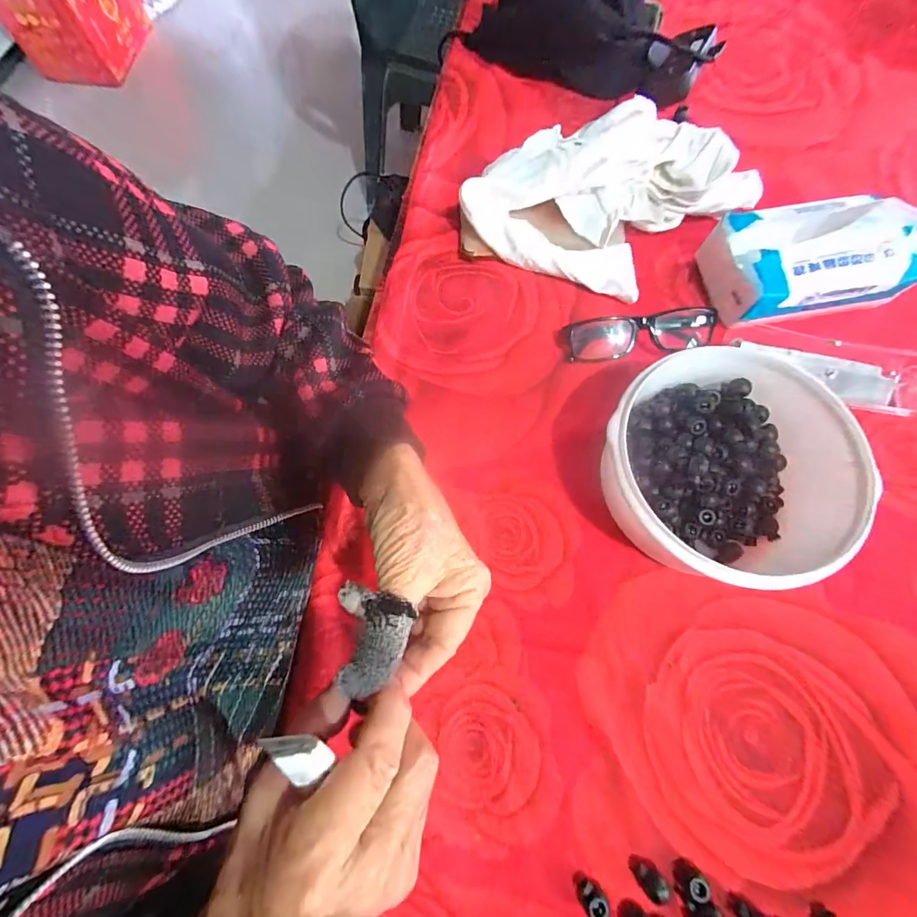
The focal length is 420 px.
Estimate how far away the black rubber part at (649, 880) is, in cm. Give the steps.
Opposite edges: (631, 854), (667, 904)
True size ≈ 3.7 cm
Size in pixels = √((667 - 631)² + (904 - 854)²) = 62 px
Distance = focal length × true size / size in pixels = 420 × 3.7 / 62 = 25.1 cm
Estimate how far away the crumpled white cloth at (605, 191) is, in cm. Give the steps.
Opposite edges: (462, 247), (761, 182)
True size ≈ 29.4 cm
Size in pixels = √((761 - 462)² + (247 - 182)²) = 306 px
Distance = focal length × true size / size in pixels = 420 × 29.4 / 306 = 40.4 cm
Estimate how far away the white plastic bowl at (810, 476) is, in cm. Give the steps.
Opposite edges: (599, 470), (879, 471)
True size ≈ 20.6 cm
Size in pixels = √((879 - 599)² + (471 - 470)²) = 280 px
Distance = focal length × true size / size in pixels = 420 × 20.6 / 280 = 30.9 cm
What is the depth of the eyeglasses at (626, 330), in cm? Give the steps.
Opposite edges: (563, 344), (716, 325)
True size ≈ 13.9 cm
Size in pixels = √((716 - 563)² + (344 - 325)²) = 154 px
Distance = focal length × true size / size in pixels = 420 × 13.9 / 154 = 37.9 cm
